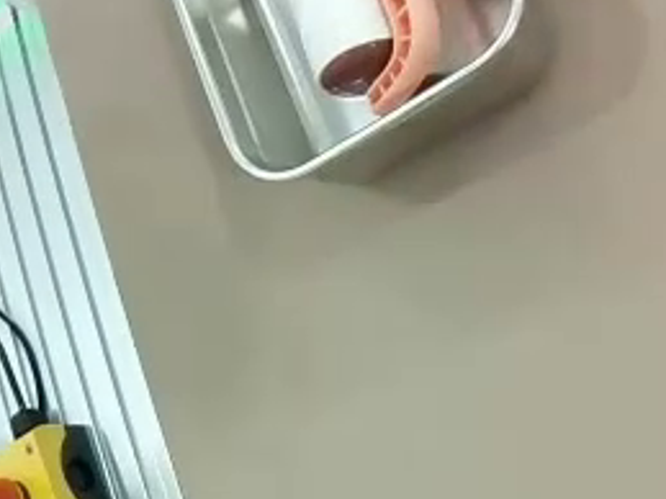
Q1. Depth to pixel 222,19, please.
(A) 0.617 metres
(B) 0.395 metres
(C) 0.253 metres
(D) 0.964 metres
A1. B

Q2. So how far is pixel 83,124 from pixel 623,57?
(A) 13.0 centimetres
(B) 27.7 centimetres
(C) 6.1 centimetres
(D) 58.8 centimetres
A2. B

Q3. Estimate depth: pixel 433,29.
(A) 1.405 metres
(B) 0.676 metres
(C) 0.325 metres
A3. C

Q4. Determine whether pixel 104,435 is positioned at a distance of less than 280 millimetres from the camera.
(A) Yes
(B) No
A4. B

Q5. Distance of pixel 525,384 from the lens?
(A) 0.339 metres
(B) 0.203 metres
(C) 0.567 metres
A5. A

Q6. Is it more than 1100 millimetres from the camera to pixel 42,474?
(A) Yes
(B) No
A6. B

